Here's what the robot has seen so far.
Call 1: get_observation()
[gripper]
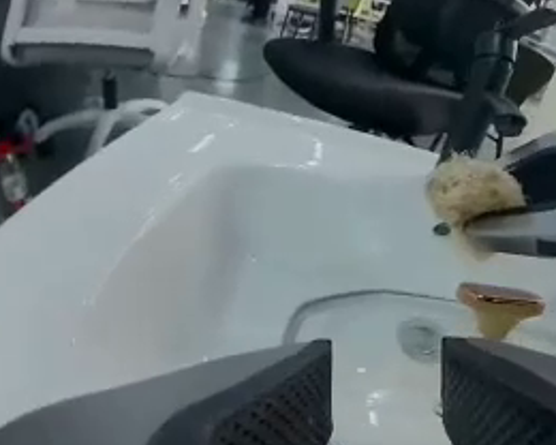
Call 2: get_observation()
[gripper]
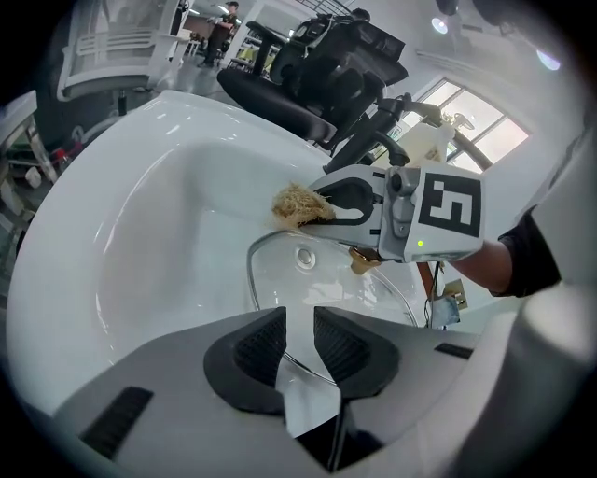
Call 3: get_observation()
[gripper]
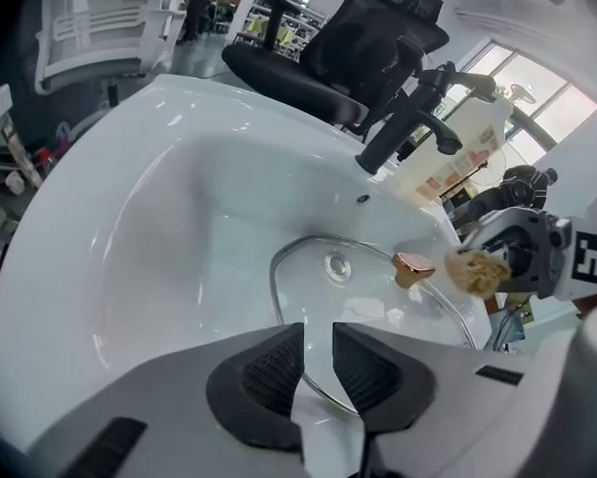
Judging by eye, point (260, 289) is 20.9 centimetres from the camera.
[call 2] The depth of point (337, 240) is 15.8 centimetres.
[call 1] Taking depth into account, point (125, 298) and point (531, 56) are 117.3 centimetres apart.
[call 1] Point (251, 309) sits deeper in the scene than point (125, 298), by 10.5 centimetres.
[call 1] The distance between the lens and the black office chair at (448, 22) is 74.7 centimetres.
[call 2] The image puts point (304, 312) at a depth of 23.6 centimetres.
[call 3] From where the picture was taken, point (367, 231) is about 29.8 centimetres away.
